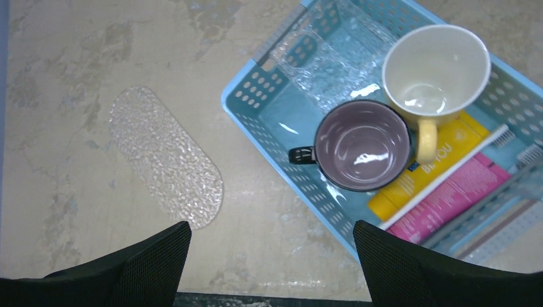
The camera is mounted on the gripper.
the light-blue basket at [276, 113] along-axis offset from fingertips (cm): 24.7
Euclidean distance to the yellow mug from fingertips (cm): 23.4
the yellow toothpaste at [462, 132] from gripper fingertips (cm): 26.0
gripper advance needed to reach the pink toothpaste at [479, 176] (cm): 11.3
